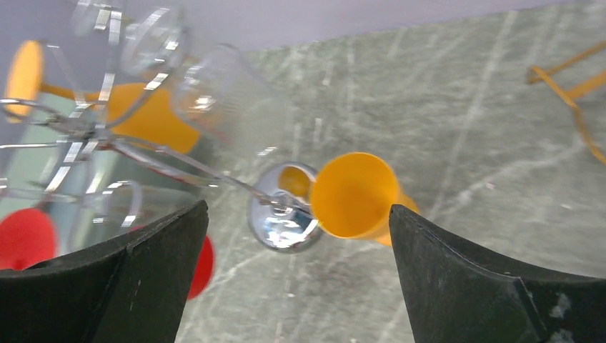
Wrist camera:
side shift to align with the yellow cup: right 59 mm
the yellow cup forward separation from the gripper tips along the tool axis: 124 mm
